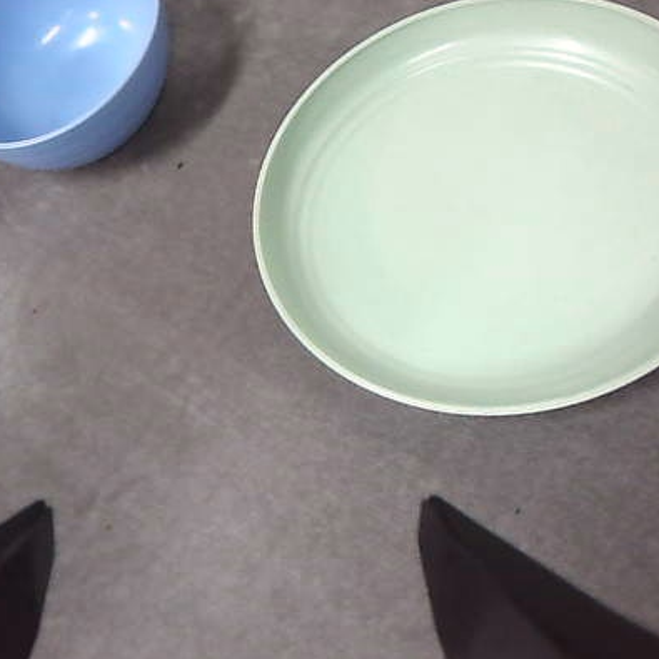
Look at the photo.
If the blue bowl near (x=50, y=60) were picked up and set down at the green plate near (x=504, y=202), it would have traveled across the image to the right.
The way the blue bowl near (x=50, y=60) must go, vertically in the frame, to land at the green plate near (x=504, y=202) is down.
